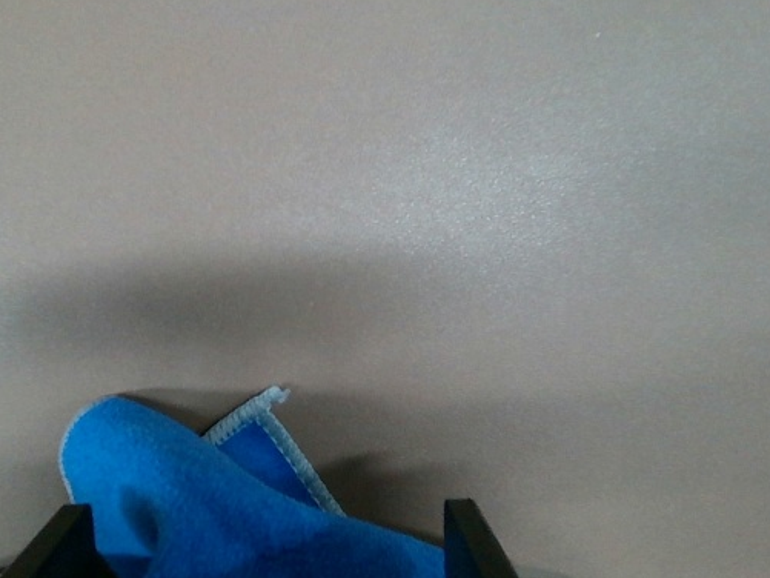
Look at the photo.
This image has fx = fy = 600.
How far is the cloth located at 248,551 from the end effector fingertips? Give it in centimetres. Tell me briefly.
The cloth located at 248,551 is located 1.3 cm from the end effector's fingertips.

